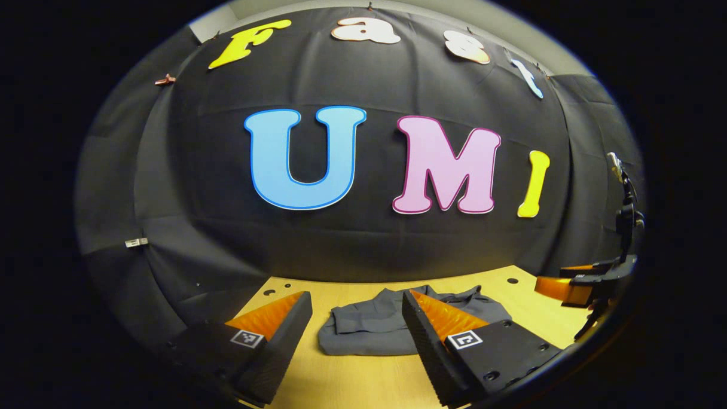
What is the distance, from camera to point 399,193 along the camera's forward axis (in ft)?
1.75

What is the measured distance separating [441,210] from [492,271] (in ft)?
1.53

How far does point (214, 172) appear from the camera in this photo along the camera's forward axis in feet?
1.56

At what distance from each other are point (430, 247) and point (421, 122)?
1.447 feet

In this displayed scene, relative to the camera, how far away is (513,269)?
632mm

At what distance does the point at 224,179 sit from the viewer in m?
0.49

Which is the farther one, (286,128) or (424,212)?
(424,212)

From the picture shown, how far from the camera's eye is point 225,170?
0.48 metres

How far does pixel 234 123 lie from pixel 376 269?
722mm

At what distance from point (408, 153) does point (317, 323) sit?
57.8cm

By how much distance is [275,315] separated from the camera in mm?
92

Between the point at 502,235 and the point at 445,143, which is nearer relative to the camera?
the point at 445,143

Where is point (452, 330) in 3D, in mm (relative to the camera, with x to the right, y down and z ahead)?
(49, 76, 73)

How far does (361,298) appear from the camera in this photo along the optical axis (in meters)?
0.55

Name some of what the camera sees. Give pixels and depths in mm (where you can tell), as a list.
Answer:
- pale wooden table (359, 383)
- compactly folded grey fabric garment (388, 323): 414 mm

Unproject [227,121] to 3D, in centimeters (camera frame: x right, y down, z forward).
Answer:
(-43.0, -30.7, 44.2)

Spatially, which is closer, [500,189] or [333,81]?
[333,81]

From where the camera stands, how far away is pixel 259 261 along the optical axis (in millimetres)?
589
